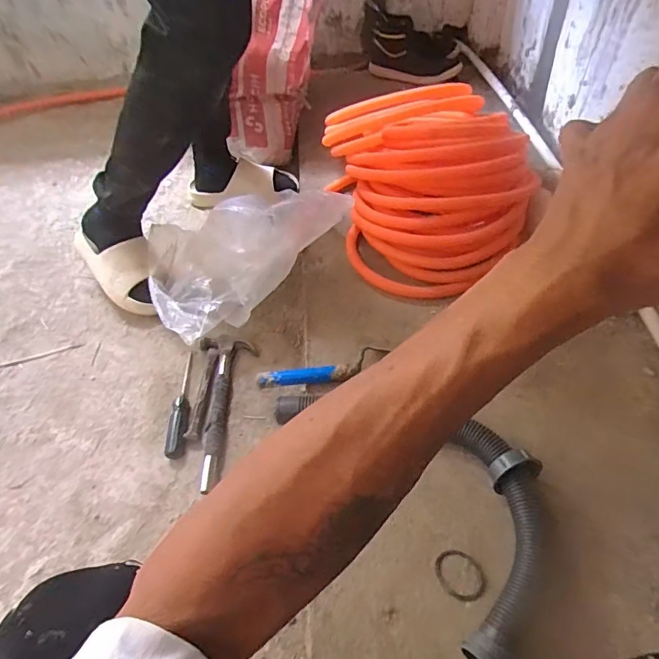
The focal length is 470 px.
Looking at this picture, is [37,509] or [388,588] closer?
[388,588]

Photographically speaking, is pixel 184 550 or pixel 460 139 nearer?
pixel 184 550

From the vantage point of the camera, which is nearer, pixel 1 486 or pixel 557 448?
pixel 557 448

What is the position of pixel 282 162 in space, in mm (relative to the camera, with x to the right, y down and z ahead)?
(-125, -440, 1236)

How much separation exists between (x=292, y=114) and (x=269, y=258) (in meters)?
0.562

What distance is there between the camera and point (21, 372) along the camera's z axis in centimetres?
91.0

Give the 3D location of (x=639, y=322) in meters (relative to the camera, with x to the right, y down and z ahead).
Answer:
(0.517, -0.011, 0.778)

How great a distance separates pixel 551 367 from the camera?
74.5cm

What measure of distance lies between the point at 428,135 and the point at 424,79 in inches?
26.10

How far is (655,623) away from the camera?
1.753 ft

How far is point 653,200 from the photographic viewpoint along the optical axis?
171 millimetres

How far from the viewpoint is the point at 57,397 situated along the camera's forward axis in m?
0.859

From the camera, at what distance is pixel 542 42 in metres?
1.178

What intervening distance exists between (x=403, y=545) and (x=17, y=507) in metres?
0.585

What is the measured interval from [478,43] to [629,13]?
2.612 ft

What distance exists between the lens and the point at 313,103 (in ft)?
4.320

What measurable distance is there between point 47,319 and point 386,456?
0.996 meters

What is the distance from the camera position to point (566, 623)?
1.748 ft

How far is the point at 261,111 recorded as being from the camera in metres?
1.195

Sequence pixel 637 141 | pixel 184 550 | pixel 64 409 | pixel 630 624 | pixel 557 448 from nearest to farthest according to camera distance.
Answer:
pixel 637 141, pixel 184 550, pixel 630 624, pixel 557 448, pixel 64 409

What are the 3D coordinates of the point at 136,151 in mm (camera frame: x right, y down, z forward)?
(-366, -339, 896)

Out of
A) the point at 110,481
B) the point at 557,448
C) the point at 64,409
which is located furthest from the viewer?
the point at 64,409

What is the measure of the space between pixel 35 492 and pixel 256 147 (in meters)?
0.899
